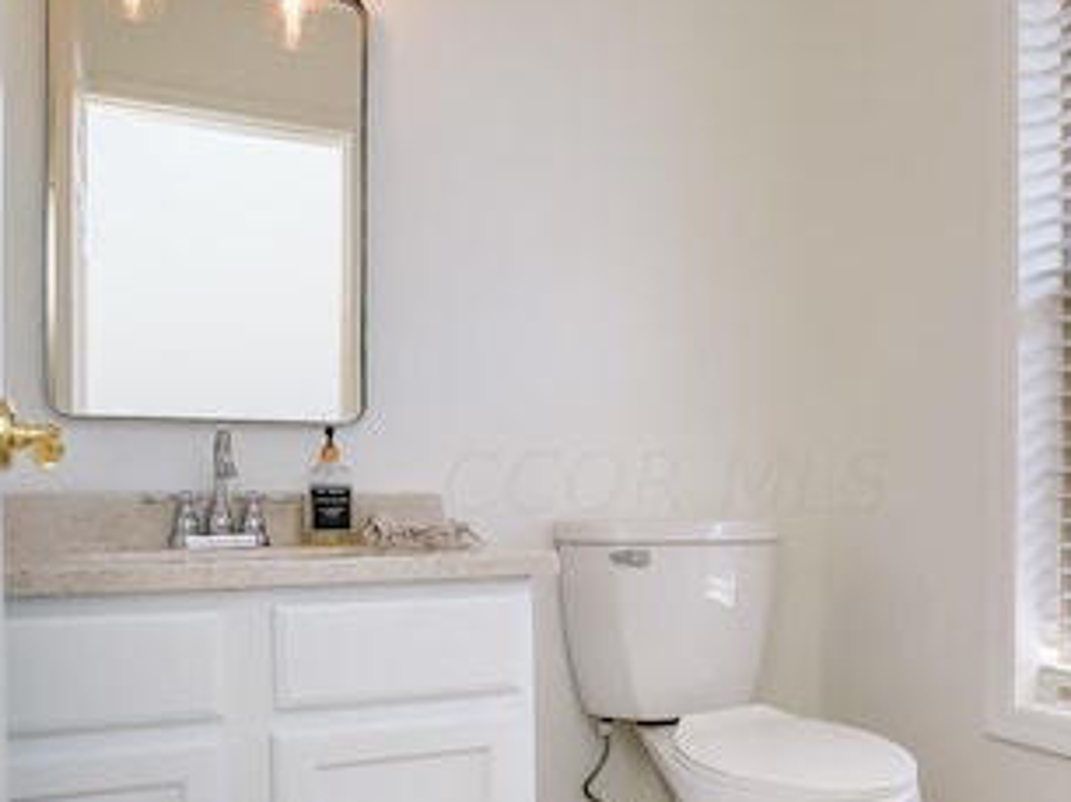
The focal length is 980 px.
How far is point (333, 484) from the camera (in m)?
1.90
